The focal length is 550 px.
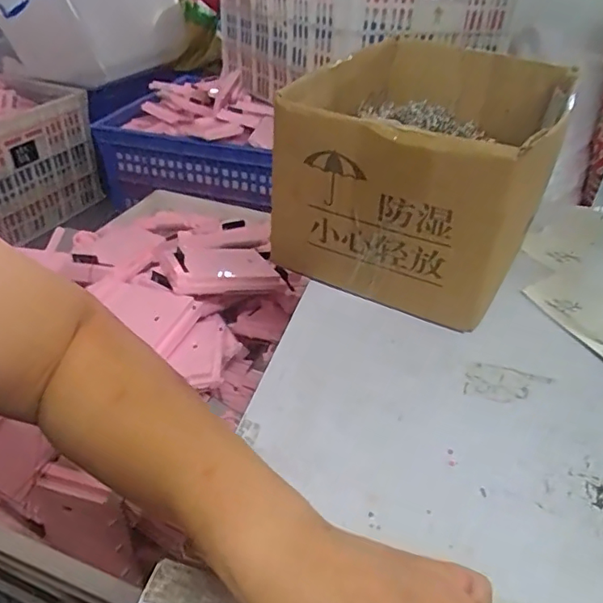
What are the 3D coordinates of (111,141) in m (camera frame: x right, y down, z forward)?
(-0.590, -0.495, 1.706)

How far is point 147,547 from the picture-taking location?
677mm

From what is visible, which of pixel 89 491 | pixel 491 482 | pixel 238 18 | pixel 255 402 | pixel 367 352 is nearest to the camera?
pixel 491 482

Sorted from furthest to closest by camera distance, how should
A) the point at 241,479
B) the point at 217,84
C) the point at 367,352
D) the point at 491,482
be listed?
the point at 217,84 > the point at 367,352 > the point at 491,482 > the point at 241,479

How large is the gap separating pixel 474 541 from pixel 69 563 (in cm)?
45.9

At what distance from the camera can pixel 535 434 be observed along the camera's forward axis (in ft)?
1.39

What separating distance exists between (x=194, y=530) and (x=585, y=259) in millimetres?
542

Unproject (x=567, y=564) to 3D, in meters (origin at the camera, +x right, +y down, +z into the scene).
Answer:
(0.164, 0.162, 0.339)

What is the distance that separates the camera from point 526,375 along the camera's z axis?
47.4cm

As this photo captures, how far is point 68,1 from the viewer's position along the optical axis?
6.248 ft

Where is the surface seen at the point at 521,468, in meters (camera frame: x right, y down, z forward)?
(0.158, 0.120, 0.394)

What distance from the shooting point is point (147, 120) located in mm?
1736

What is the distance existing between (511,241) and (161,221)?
90.0cm

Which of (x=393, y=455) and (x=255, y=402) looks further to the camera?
(x=255, y=402)

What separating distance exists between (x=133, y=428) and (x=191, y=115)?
158.0 cm

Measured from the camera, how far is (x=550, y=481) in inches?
15.20

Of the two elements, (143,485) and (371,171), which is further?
(371,171)

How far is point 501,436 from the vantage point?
0.42 m

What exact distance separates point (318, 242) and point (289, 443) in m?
0.21

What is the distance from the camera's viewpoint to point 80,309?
34.7 cm

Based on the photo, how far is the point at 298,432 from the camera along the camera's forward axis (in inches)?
16.48

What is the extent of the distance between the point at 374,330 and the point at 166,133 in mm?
1367
